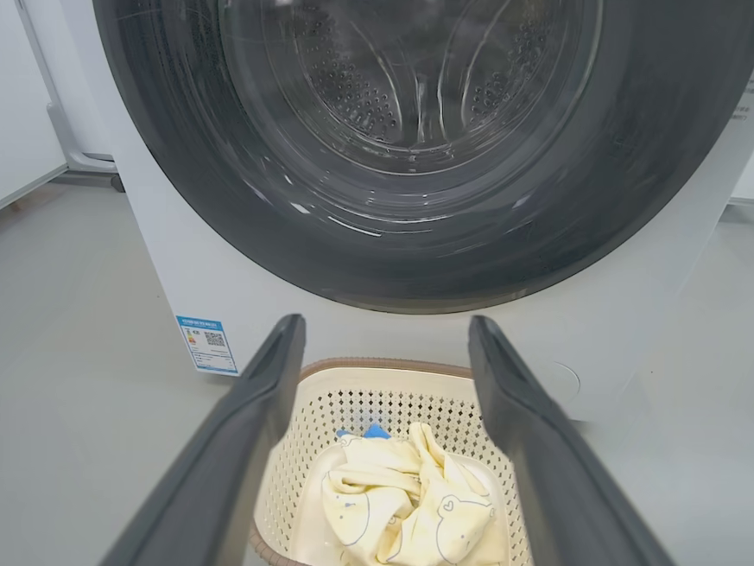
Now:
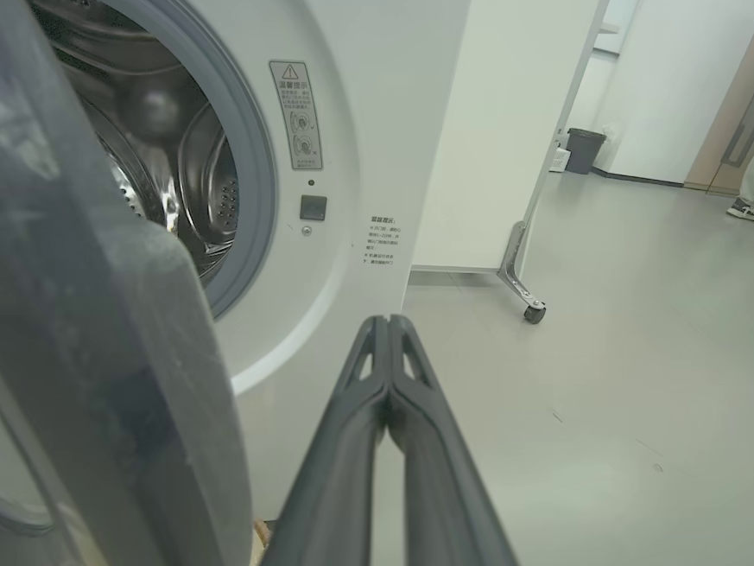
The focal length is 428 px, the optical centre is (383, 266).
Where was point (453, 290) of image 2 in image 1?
hidden
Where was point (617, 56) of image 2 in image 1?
out of view
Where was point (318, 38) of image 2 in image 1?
out of view
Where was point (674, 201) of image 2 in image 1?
out of view
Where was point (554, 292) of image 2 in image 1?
out of view
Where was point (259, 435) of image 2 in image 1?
[540, 314]
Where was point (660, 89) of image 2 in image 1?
out of view
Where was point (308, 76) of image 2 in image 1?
out of view
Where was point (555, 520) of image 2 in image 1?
out of view
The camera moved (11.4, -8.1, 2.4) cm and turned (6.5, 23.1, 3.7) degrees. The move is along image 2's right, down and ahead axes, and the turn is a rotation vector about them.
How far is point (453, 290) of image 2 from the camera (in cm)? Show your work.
In image 1: hidden, so can't triangulate
Depth ~ 125.1 cm
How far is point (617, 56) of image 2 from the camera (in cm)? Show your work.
In image 1: out of view, so can't triangulate
Depth ~ 300.7 cm
